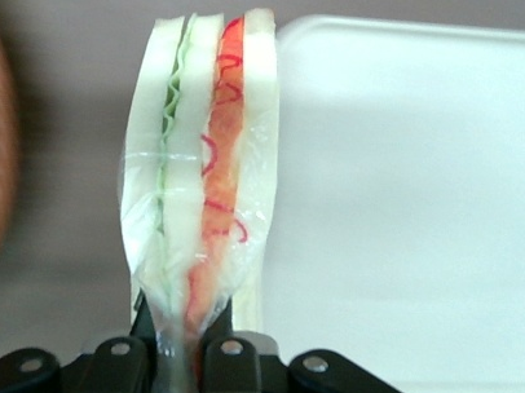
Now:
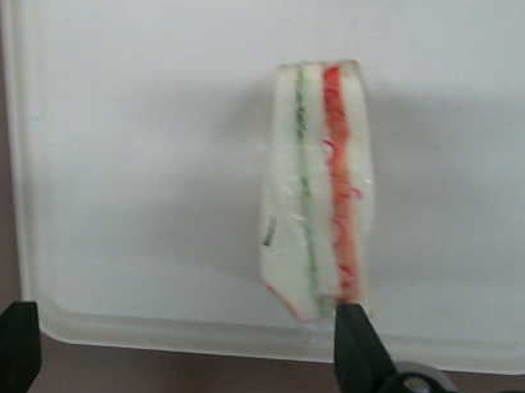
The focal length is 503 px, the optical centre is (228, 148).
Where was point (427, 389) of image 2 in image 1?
on the gripper
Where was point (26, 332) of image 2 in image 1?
on the gripper
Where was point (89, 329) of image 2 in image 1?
out of view
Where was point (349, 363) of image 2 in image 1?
on the gripper
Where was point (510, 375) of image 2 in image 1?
out of view
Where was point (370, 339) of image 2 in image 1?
on the gripper
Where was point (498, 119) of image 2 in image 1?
out of view
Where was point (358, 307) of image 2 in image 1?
on the gripper
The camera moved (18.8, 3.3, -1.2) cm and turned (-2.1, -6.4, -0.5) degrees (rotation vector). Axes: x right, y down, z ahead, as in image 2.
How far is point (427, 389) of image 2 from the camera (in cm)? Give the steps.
In image 1: it moves with the camera, so can't triangulate
Depth ≈ 10.1 cm
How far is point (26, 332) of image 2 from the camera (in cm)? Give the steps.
In image 1: it moves with the camera, so can't triangulate
Depth ≈ 14.1 cm
